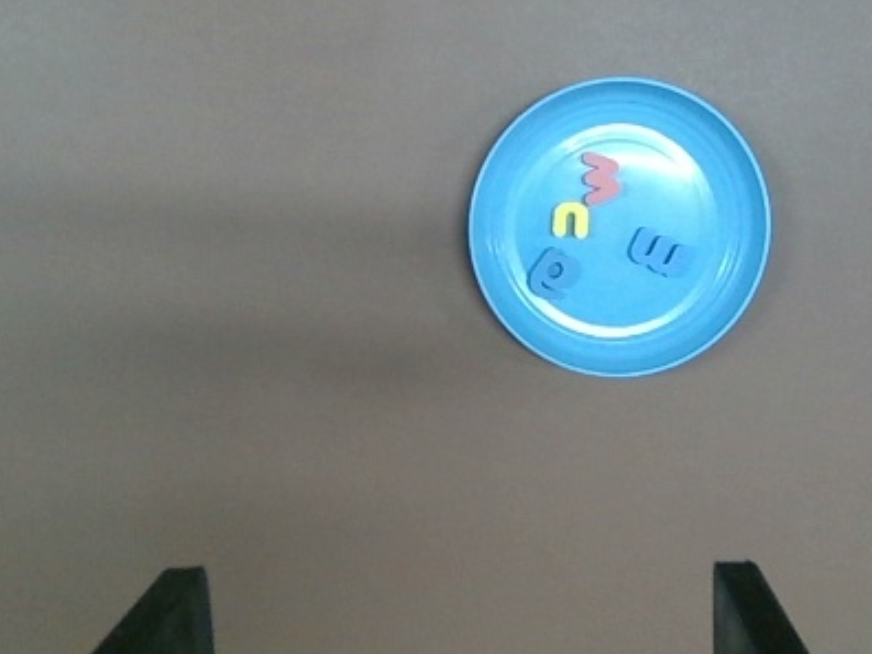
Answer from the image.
Input: Confirm or deny: the blue plate is wider than 15cm.
Output: yep
Input: depth of the blue plate
Tell me briefly.
Output: Depth: 57.3cm.
